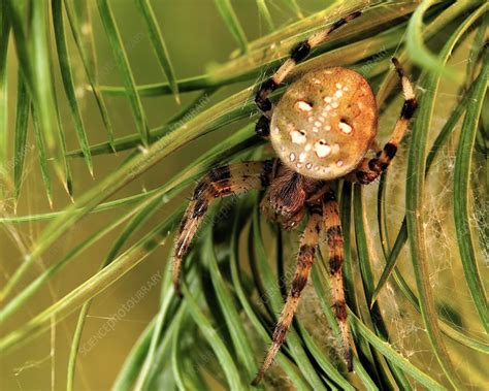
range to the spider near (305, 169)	99 millimetres
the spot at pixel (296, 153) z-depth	98 millimetres
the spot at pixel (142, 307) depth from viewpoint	123 millimetres
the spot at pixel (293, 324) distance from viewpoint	89 millimetres
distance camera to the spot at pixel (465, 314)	89 millimetres
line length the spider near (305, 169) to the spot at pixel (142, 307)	36 millimetres
